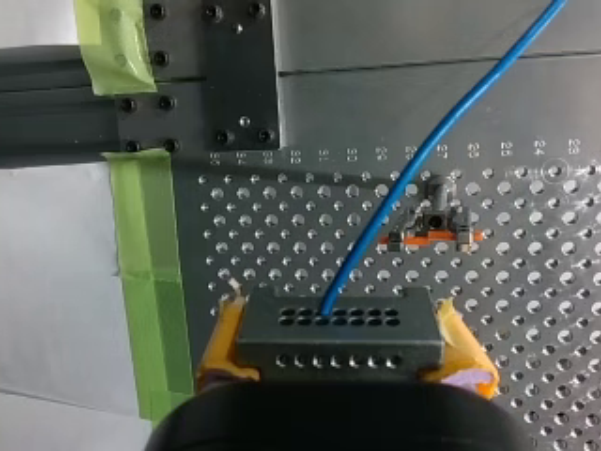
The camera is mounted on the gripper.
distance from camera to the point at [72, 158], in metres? About 0.447 metres.
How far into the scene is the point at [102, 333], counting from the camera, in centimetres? Close to 46.4 centimetres.
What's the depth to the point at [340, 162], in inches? Its depth is about 15.2 inches.
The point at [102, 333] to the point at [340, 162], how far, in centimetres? Somewhere around 24.1 centimetres.
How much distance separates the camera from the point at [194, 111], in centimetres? I'd estimate 40.7 centimetres.
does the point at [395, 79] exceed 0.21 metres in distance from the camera Yes.
